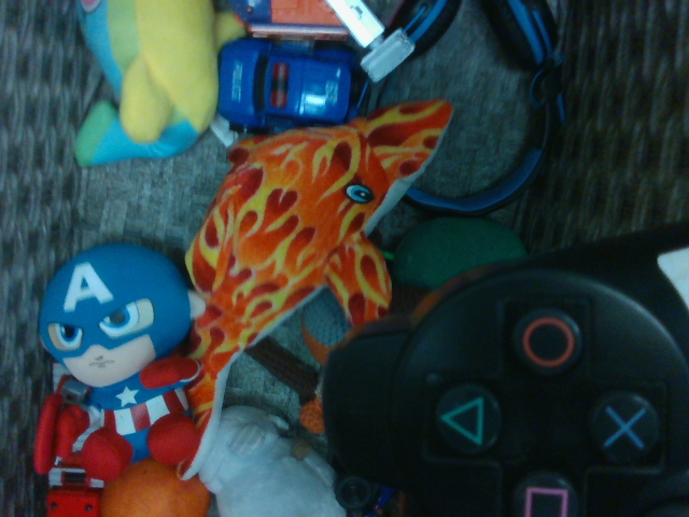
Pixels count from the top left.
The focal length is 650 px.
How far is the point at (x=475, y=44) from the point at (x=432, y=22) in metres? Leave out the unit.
0.045
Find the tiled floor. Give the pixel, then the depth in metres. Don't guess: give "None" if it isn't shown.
None
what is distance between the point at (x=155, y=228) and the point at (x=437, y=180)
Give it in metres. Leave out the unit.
0.194
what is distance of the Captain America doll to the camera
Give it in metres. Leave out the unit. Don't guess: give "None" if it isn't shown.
0.380
